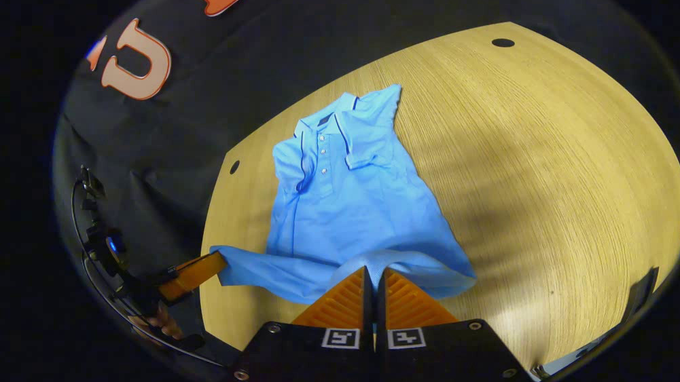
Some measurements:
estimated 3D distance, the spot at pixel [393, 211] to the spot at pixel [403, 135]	13.8 centimetres
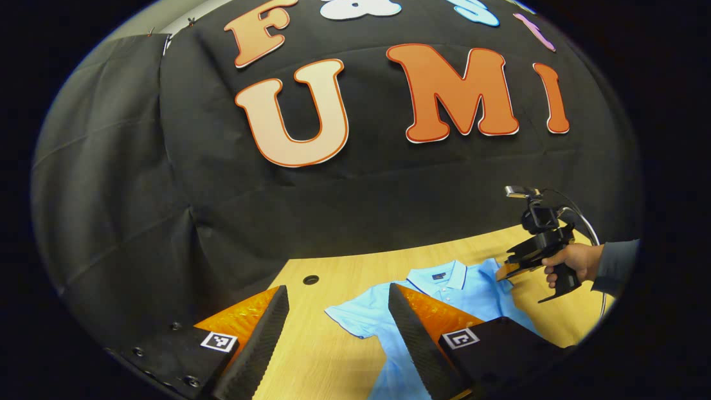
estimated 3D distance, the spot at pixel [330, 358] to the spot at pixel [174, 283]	51.4 centimetres
